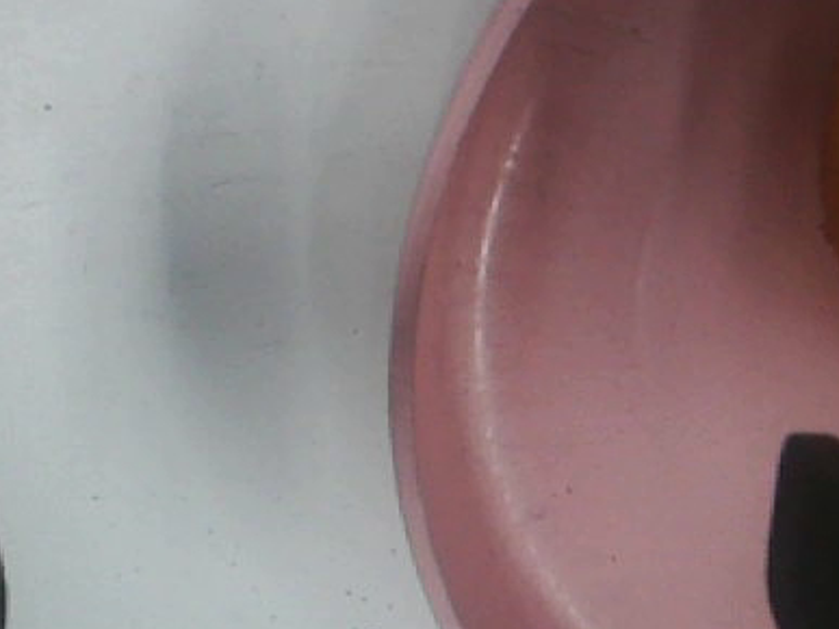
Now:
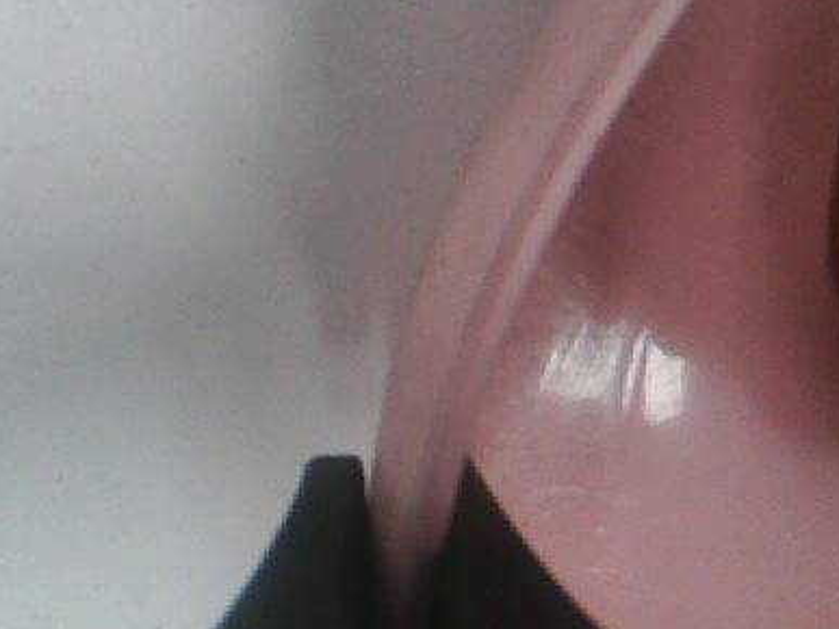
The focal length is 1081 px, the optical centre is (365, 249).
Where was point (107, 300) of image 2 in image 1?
[428, 206]
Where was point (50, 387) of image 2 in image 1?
[370, 269]
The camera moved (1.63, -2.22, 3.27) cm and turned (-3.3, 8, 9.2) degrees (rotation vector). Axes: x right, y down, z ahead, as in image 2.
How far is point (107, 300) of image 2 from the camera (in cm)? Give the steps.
In image 1: (428, 206)
Lens distortion: small
Without the rotation = (428, 206) rotated by (3.3, -8, -9.2) degrees = (265, 146)
Disparity in x = 265 - 107 = 158 px
Pixels from centre = 265 - 365 = -100 px
Depth = (focal length * move right - pixels from centre * move ahead) / disparity = (1081 * 1.63 - (-100) * 3.27) / 158 = (1762.03 - (-327)) / 158 = 2089.03 / 158 = 13.2 cm
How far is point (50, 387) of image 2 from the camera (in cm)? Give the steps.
In image 1: (370, 269)
Lens distortion: small
Without the rotation = (370, 269) rotated by (3.3, -8, -9.2) degrees = (217, 218)
Disparity in y = 218 - 387 = -169 px
Pixels from centre = 218 - 249 = -31 px
Depth = (focal length * move down - pixels from centre * move ahead) / disparity = (1081 * (-2.22) - (-31) * 3.27) / (-169) = (-2399.82 - (-101.37)) / (-169) = -2298.45 / (-169) = 13.6 cm
